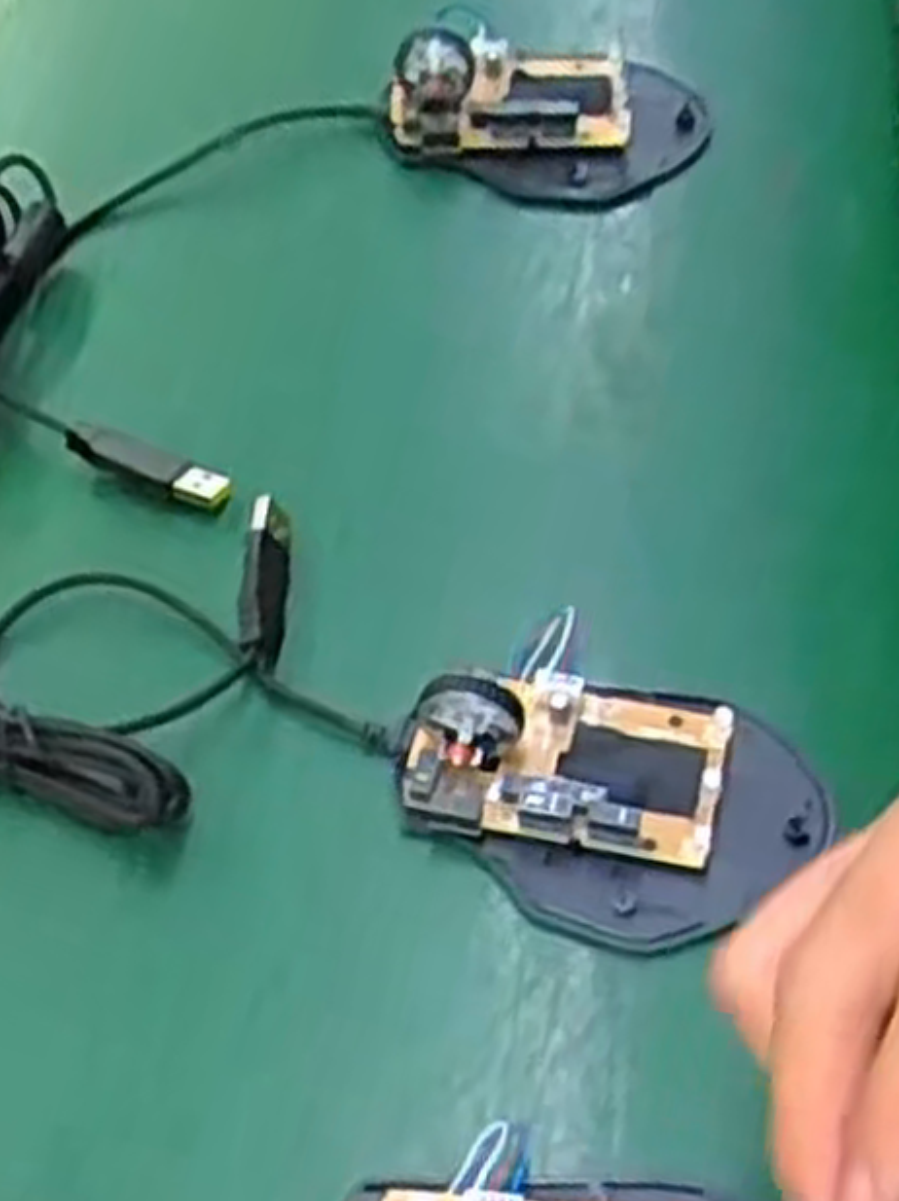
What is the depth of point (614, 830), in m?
0.37
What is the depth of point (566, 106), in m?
0.50
